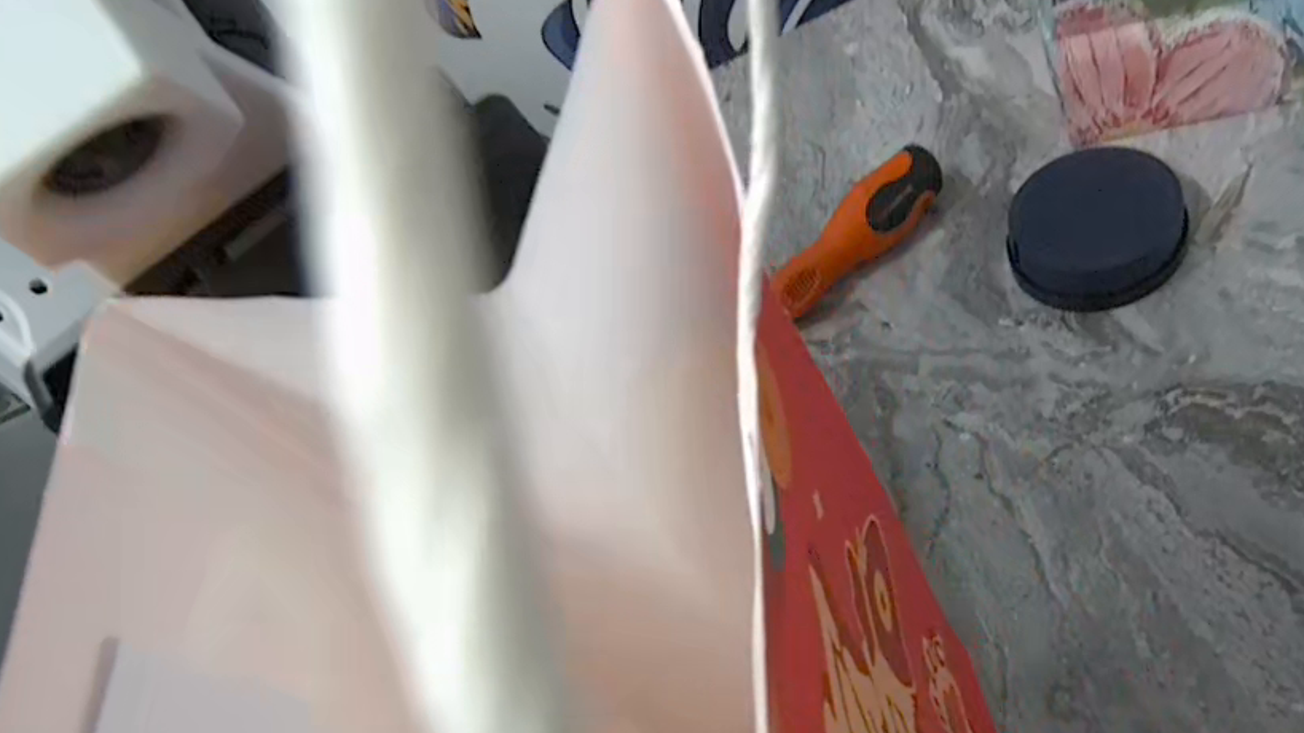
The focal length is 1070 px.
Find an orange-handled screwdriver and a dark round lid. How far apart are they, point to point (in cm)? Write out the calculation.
Orange-handled screwdriver: at (890, 199), depth ≈ 54.0 cm
Dark round lid: at (1102, 225), depth ≈ 49.0 cm
Difference across the image ≈ 9.5 cm
Depth difference = 54.0 - 49.0 = 5.0 cm
Straight-line distance = √(difference across the image² + depth difference²) = √(9.5² + 5.0²) = 10.7 cm
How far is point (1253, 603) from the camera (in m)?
0.391
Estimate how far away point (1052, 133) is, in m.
0.566
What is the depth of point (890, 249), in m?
0.551
